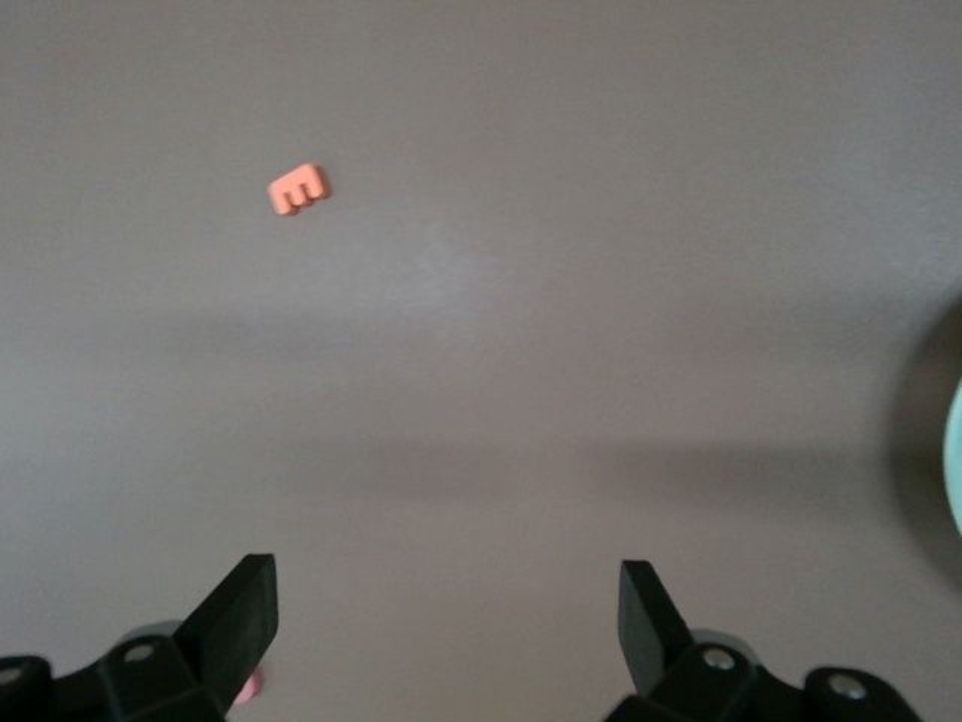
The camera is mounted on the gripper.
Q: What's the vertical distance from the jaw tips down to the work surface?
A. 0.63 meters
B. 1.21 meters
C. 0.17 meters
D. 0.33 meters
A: C. 0.17 meters
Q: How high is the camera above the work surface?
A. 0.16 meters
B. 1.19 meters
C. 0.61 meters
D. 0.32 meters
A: D. 0.32 meters
